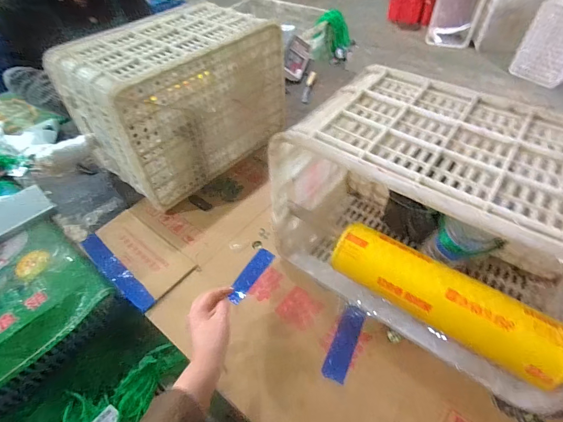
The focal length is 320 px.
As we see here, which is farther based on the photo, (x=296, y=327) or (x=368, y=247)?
(x=296, y=327)

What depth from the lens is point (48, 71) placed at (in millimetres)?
767

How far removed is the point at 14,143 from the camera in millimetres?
1088

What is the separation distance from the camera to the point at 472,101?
1.787ft

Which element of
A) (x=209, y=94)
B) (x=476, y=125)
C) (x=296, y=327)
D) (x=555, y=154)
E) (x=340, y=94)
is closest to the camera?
(x=555, y=154)

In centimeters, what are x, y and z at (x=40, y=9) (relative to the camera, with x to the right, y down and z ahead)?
(-76.5, -63.7, 101.1)

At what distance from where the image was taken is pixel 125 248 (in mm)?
777

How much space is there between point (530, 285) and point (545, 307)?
4.8 centimetres

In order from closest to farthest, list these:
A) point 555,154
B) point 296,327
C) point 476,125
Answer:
point 555,154 → point 476,125 → point 296,327

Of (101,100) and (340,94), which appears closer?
(340,94)

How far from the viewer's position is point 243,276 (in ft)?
2.391

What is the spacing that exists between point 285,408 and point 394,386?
7.83 inches

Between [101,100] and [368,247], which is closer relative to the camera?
[368,247]

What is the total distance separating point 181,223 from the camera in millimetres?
839

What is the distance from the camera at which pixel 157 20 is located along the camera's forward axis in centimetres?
92.0

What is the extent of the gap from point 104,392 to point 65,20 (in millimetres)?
1141

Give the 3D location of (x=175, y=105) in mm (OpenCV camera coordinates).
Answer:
(-248, -245, 745)

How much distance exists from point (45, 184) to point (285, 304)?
81.0 centimetres

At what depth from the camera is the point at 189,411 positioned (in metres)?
0.400

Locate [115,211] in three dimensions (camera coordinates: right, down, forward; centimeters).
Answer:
(-45.4, 0.1, 87.2)

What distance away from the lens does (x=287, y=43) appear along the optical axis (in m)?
1.430

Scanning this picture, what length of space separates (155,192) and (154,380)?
461 mm

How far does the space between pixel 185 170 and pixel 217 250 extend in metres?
0.239
